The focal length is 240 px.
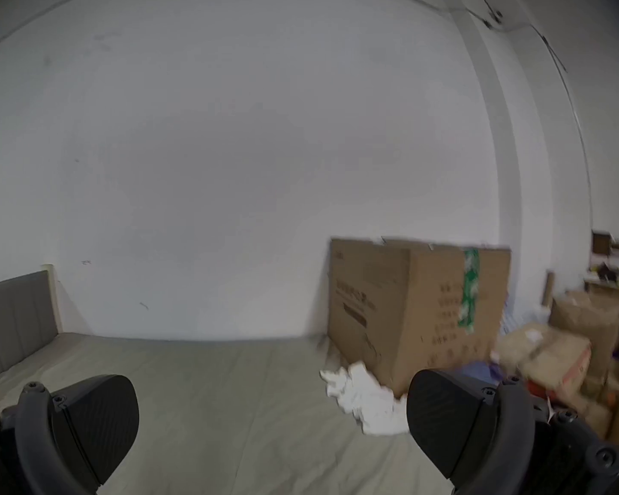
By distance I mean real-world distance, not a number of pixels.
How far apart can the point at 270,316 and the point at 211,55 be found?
141.1 centimetres

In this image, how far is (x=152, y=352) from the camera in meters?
0.833

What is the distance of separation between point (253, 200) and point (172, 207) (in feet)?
1.251

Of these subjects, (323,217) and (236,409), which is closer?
(236,409)

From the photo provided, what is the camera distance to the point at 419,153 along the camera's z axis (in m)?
1.280

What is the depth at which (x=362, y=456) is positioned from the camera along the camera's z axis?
1.406 ft

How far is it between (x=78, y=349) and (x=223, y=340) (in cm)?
71.9

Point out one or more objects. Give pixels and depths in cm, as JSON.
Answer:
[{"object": "garment", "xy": [364, 401], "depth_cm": 60.3}]

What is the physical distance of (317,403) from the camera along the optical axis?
646 millimetres

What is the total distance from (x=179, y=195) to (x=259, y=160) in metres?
0.406

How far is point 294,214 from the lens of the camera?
3.688ft

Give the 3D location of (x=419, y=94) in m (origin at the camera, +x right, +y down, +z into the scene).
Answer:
(0.722, -0.960, 1.264)

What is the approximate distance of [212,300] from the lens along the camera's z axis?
3.438 ft

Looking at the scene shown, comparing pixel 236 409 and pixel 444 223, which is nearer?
pixel 236 409

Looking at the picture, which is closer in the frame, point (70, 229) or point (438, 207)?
point (70, 229)

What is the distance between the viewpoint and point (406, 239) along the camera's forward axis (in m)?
1.270

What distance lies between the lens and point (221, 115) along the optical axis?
1.004 meters

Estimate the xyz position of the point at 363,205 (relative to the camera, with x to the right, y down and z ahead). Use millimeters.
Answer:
(275, -209, 1211)
